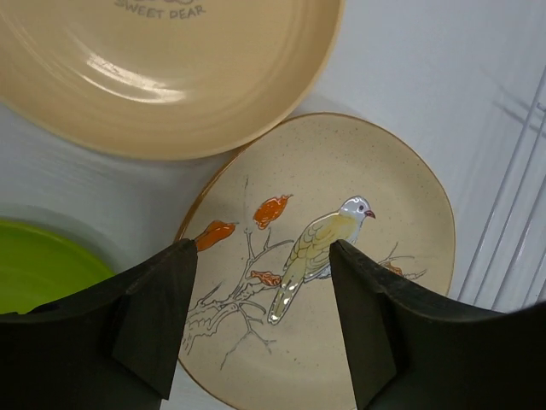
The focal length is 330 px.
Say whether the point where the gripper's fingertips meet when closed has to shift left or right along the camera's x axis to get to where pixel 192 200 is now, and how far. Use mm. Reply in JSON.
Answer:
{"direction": "left", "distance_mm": 43}

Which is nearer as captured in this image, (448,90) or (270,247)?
(270,247)

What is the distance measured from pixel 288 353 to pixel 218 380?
5.4 centimetres

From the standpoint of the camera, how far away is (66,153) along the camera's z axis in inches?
6.77

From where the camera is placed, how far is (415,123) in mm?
242

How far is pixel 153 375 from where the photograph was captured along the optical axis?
10.0cm

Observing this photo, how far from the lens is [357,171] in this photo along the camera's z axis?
22.5 cm

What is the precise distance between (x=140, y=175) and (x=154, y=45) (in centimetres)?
6.9

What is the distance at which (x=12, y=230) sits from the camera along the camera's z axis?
157 millimetres

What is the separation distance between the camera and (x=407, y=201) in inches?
9.45

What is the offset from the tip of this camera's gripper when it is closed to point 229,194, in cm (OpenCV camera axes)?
(-2.0, -2.5, 4.0)

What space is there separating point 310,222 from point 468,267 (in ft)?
0.525

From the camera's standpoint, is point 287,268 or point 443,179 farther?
point 443,179

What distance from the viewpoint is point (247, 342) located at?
222 mm

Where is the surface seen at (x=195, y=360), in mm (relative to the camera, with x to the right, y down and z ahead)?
(-47, 89, 196)

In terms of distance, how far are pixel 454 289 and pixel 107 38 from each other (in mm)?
305

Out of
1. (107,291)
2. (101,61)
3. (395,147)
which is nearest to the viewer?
(107,291)

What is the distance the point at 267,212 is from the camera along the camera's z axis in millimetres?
207

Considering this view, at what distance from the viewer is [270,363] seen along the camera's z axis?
23.1cm

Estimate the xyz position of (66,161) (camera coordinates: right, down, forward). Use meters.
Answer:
(-0.109, -0.025, 0.172)

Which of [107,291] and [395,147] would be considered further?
[395,147]

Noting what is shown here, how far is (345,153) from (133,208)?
0.133 metres

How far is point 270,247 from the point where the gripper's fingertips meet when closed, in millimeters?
68

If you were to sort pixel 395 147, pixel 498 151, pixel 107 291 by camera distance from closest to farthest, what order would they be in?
pixel 107 291
pixel 395 147
pixel 498 151

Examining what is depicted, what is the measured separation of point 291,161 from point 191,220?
0.069 metres

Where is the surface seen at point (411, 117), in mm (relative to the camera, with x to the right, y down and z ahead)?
(98, -67, 240)

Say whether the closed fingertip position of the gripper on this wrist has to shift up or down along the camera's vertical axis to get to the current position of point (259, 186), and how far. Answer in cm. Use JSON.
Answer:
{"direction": "up", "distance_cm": 3.0}
